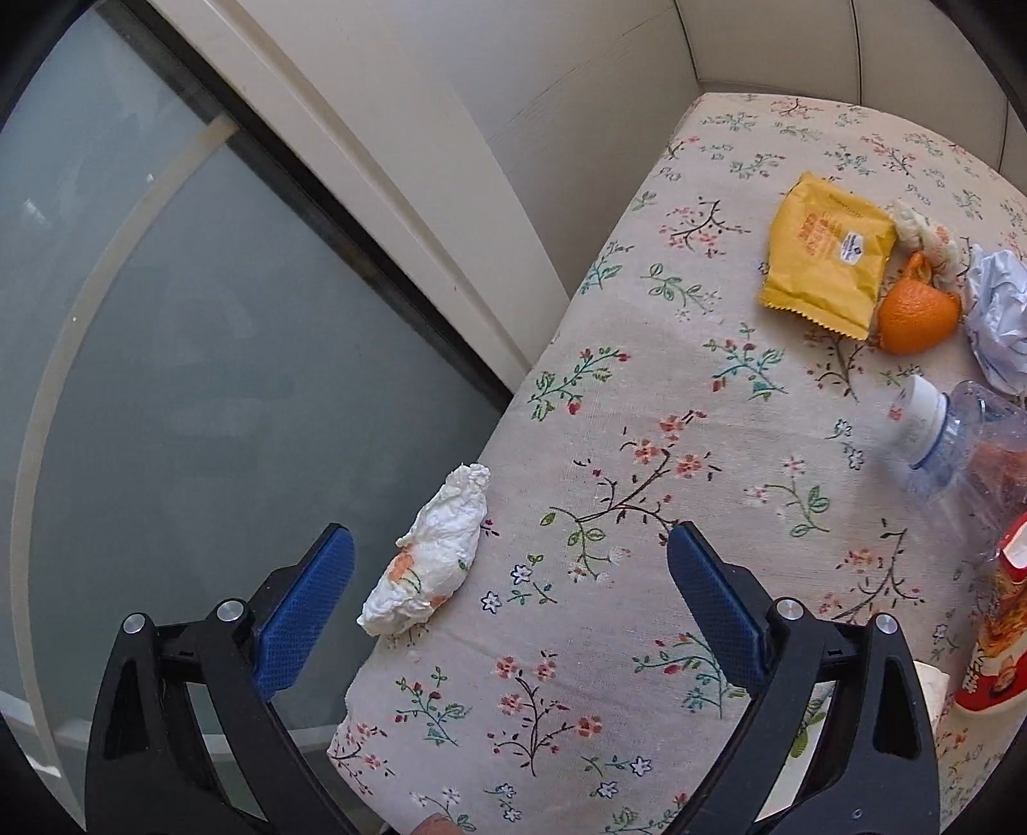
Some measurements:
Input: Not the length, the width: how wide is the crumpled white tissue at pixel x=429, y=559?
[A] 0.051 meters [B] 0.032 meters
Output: B
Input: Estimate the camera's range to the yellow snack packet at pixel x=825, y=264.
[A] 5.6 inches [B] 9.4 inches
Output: A
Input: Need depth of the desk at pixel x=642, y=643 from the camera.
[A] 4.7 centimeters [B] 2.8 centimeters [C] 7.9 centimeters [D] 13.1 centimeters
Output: D
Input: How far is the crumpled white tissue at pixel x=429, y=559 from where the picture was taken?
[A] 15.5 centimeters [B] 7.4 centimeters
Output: A
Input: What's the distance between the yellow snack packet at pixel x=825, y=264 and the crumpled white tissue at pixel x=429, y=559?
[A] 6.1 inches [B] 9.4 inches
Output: B
